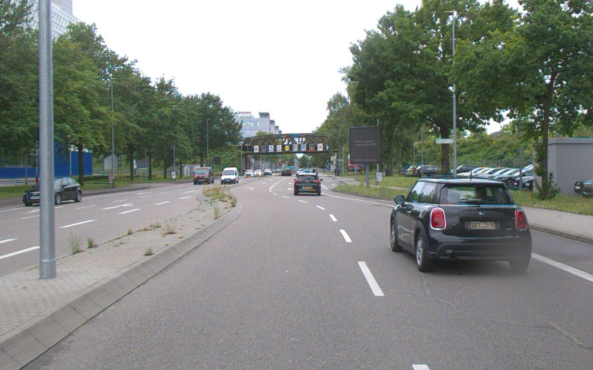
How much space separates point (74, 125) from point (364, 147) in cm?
2582

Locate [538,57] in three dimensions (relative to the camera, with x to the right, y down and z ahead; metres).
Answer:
(9.06, -4.54, 24.43)

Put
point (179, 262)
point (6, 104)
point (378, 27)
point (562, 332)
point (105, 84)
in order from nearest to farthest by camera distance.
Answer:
point (562, 332)
point (179, 262)
point (6, 104)
point (378, 27)
point (105, 84)

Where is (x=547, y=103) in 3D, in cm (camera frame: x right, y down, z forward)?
(1049, -327, 2736)

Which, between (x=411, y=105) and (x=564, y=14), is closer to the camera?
(x=564, y=14)

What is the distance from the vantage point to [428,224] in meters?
9.58

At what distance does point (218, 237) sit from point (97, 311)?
7.91 m

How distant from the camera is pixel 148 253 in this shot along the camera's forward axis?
34.9 feet

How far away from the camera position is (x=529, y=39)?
25091mm

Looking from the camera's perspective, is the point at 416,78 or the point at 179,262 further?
the point at 416,78

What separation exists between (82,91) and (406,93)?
29.4m

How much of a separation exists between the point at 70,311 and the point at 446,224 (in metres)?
5.11

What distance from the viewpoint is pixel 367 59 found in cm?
4698

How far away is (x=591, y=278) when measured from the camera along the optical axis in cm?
936

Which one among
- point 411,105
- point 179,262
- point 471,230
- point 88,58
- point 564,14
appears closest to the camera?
point 471,230

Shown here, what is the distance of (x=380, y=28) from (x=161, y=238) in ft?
109

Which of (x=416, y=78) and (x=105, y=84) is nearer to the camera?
(x=416, y=78)

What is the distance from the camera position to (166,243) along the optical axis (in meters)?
12.0

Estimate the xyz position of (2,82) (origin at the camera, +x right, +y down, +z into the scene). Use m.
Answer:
(-18.14, -6.03, 42.29)

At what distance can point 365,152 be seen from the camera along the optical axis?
51.1m

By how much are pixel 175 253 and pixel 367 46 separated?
3502 centimetres

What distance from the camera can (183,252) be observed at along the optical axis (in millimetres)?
11726

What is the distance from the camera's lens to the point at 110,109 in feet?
222
